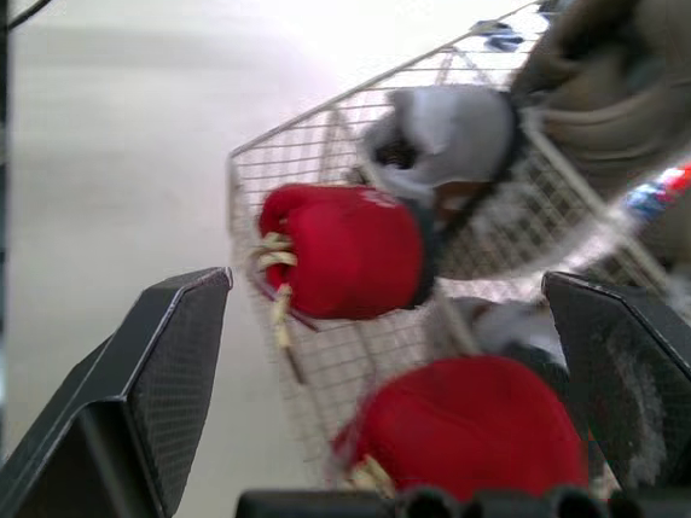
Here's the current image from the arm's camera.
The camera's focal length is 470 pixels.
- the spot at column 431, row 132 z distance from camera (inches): 9.0
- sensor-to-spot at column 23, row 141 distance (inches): 16.7
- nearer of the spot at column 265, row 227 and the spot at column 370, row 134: spot at column 265, row 227
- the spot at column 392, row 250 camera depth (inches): 7.9
